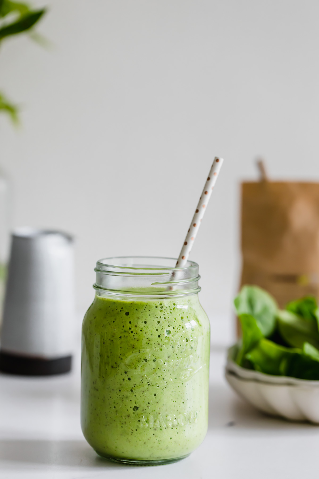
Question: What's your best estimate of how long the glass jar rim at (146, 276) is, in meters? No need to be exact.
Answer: I'd say 0.07 m.

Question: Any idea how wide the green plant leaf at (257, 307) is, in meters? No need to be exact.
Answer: Roughly 0.04 m.

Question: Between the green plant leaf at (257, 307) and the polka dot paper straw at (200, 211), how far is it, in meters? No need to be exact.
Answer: Around 0.18 m, point to point.

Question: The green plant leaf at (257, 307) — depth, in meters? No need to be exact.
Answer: 0.68 m or so.

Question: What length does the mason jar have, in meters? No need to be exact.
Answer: Probably 0.13 m.

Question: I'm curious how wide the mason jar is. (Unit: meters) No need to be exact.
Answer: I'd say 0.08 m.

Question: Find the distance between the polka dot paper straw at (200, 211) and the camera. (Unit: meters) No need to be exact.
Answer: Depth: 0.53 m.

